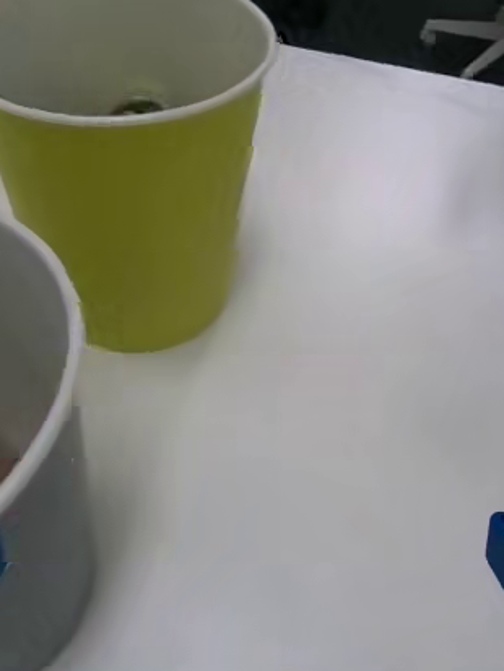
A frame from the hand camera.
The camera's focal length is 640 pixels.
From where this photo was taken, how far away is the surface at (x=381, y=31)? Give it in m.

2.694 meters

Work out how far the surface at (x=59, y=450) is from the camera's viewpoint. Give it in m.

0.233 meters

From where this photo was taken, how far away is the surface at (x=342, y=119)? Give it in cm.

77.8 centimeters

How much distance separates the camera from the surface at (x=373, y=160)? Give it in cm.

72.8 centimeters

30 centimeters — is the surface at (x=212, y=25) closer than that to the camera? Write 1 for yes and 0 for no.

0

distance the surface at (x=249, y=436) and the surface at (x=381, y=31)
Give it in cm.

264.1 centimeters

